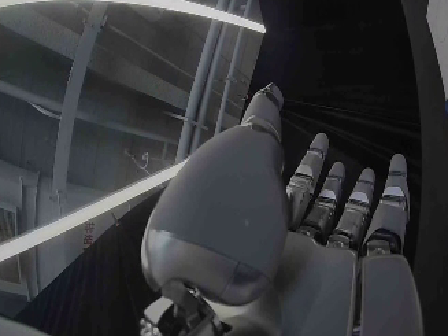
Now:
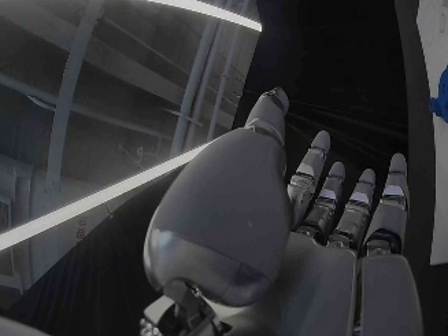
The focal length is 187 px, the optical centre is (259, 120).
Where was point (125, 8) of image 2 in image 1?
[128, 15]
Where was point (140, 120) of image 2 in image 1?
[145, 125]
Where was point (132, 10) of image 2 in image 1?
[135, 16]
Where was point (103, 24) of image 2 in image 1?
[106, 31]
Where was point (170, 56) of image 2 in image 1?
[174, 61]
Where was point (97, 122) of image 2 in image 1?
[103, 129]
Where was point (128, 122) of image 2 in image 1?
[133, 128]
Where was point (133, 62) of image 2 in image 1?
[137, 68]
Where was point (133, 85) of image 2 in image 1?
[138, 91]
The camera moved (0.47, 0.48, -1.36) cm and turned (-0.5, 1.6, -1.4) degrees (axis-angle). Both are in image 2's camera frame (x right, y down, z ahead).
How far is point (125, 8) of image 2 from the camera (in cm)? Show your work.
In image 1: (128, 15)
Lens distortion: too large to triangulate
Depth by eye ≈ 170.8 cm
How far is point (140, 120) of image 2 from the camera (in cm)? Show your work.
In image 1: (145, 125)
Lens distortion: too large to triangulate
Depth by eye ≈ 208.4 cm
